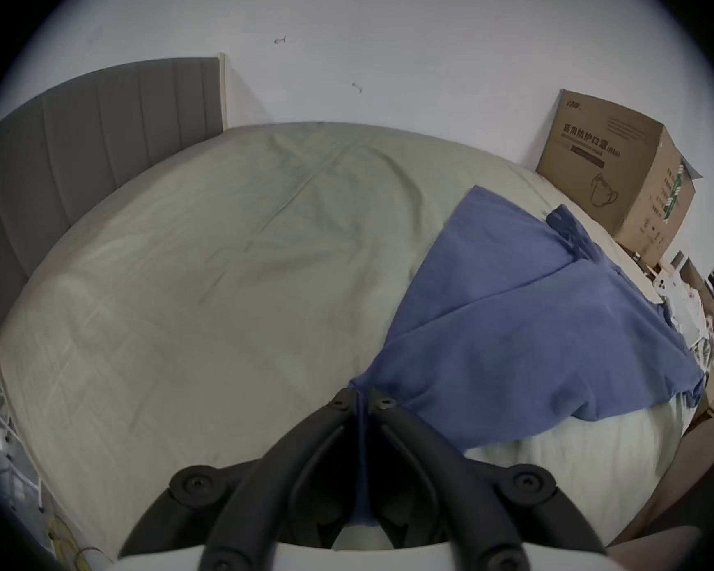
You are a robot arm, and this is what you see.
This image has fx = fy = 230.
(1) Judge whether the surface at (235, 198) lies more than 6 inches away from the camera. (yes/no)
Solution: yes
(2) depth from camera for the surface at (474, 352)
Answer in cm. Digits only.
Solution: 13.5
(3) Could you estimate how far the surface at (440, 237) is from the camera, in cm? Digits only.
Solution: 22.6
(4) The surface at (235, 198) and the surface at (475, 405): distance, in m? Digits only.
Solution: 0.321
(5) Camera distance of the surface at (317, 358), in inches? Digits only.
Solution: 5.0
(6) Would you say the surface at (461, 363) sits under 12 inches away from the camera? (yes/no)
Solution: yes
